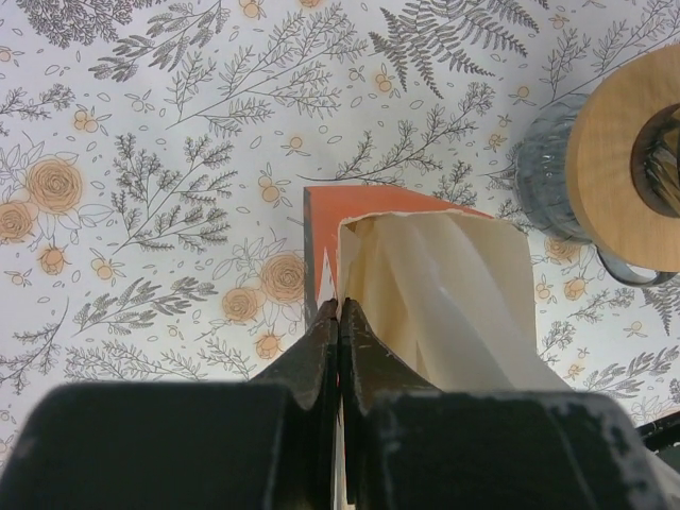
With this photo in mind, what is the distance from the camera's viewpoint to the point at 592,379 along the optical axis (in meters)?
0.349

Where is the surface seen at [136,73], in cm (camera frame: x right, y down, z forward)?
(-15.1, -13.1, 29.6)

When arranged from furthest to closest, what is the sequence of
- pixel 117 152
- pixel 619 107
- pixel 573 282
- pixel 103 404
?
pixel 573 282, pixel 117 152, pixel 619 107, pixel 103 404

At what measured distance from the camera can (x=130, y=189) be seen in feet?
1.002

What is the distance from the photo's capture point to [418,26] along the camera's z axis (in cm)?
30.5

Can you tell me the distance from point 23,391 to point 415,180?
0.343m

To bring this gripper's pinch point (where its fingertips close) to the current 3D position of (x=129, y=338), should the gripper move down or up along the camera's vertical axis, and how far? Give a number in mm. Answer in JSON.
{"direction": "down", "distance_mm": 44}

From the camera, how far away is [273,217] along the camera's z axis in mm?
315

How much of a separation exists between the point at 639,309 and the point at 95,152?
0.446 m

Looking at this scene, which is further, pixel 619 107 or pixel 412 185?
pixel 412 185

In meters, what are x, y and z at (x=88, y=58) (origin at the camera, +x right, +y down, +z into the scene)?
(-0.183, -0.140, 0.292)

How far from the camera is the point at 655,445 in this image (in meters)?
0.362

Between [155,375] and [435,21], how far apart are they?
0.343 metres

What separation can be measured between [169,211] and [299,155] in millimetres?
105

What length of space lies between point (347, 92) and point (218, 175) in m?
0.114

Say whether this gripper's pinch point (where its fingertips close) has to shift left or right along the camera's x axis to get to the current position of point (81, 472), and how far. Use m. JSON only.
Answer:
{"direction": "left", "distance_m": 0.017}

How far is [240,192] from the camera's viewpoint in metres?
0.311

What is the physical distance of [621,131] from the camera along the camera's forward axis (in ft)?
0.708

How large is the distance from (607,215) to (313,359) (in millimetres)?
200

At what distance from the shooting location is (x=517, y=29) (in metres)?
0.309

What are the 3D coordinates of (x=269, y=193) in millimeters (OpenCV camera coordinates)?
(-58, -47, 313)

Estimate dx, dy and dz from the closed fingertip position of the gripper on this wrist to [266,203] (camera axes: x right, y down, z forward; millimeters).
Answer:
(-58, -59, 164)

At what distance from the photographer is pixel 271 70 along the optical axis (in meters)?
0.302

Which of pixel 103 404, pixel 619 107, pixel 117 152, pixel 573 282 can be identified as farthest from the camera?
pixel 573 282

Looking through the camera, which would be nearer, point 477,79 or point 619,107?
point 619,107

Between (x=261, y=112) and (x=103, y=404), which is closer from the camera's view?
(x=103, y=404)

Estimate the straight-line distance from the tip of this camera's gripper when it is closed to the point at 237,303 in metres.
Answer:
0.191
